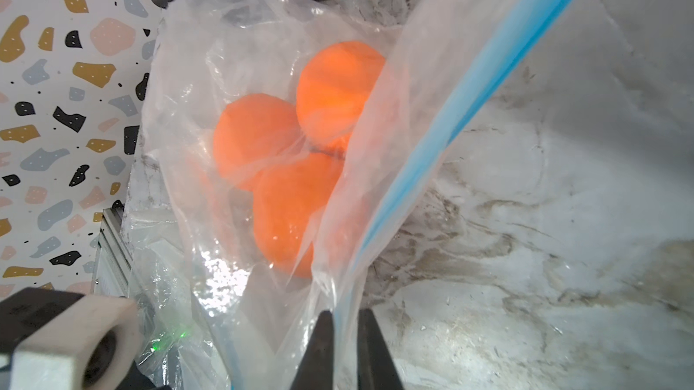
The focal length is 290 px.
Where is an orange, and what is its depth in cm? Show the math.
Location: (339, 75)
Opposite edges: (311, 139), (354, 41)
Size in the image = √((354 - 311)² + (139 - 41)²) = 107 px
Real size ≈ 6.3 cm
Depth = focal length · real size / size in the image = 290 · 6.3 / 107 = 17.1 cm
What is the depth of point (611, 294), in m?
0.148
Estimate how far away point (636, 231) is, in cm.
14.3
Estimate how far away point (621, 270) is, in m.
0.146
